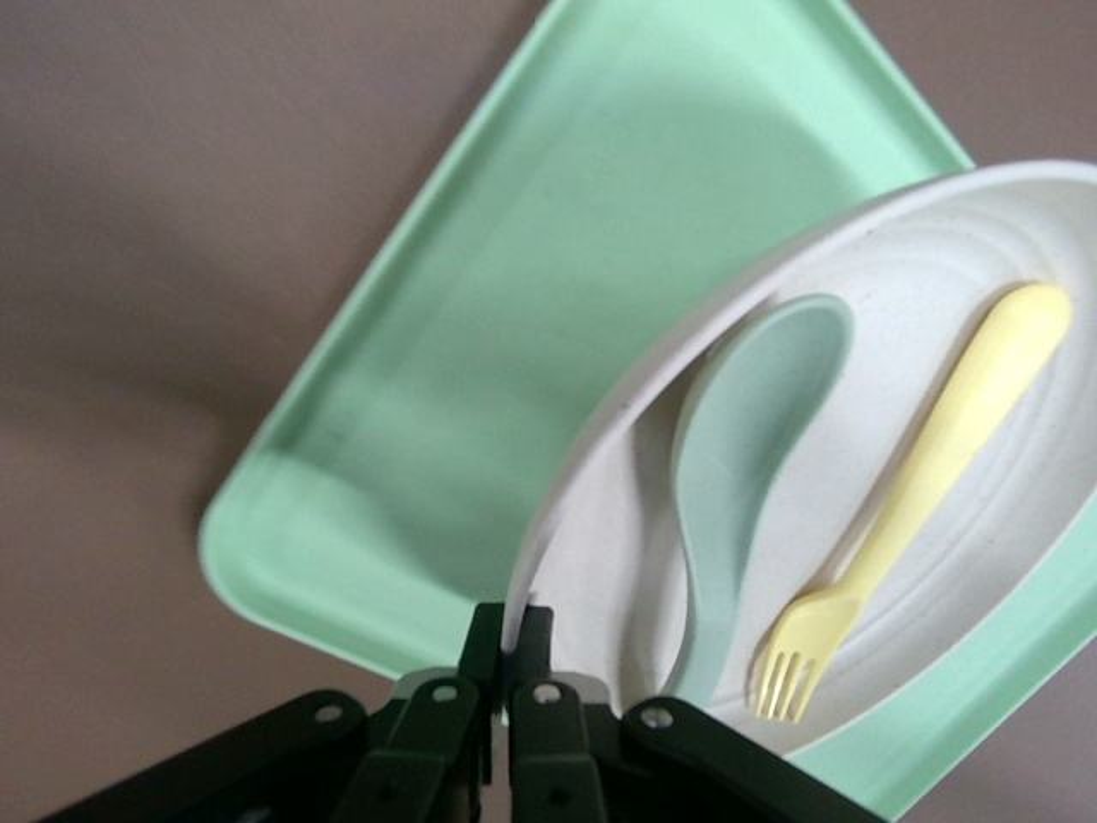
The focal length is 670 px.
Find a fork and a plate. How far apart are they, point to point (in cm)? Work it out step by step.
Fork: pixel (1022, 330), depth ~ 15.9 cm
Plate: pixel (919, 261), depth ~ 14.5 cm
Gap across the image ~ 3.5 cm
Depth gap = 15.9 - 14.5 = 1.4 cm
Distance = sqrt(gap across the image**2 + depth gap**2) = sqrt(3.5**2 + 1.4**2) = 3.8 cm
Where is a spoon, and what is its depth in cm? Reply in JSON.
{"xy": [763, 384], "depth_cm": 14.1}
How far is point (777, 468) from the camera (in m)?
0.157
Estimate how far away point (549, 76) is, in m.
0.189
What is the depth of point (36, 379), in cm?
19.2
